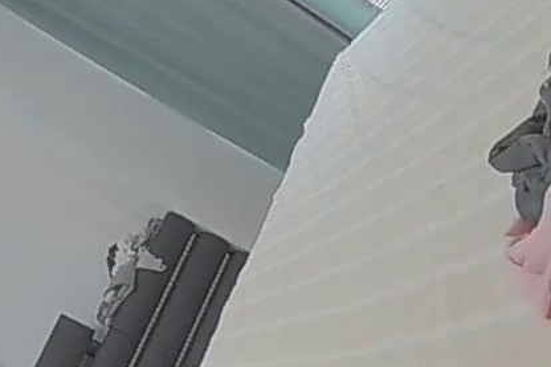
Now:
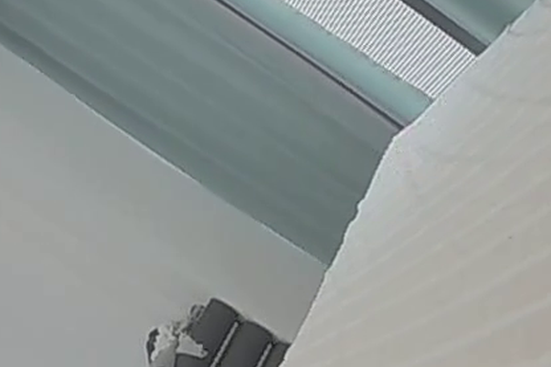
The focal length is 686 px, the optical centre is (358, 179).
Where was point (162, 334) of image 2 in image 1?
[121, 250]
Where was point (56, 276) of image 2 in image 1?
[13, 199]
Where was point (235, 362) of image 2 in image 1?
[194, 273]
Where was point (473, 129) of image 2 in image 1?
[413, 57]
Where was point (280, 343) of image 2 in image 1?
[237, 253]
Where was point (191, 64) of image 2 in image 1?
out of view
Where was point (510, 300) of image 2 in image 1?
[440, 252]
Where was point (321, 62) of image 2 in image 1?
out of view
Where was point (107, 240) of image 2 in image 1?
[62, 160]
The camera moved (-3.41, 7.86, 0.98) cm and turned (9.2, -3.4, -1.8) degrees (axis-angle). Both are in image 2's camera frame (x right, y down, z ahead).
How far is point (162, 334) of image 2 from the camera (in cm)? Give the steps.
Same point in image 1: (121, 250)
Lens distortion: too large to triangulate
Depth by eye ≈ 305.4 cm
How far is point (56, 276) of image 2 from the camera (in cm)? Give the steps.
Same point in image 1: (13, 199)
Lens distortion: too large to triangulate
Depth by eye ≈ 305.9 cm
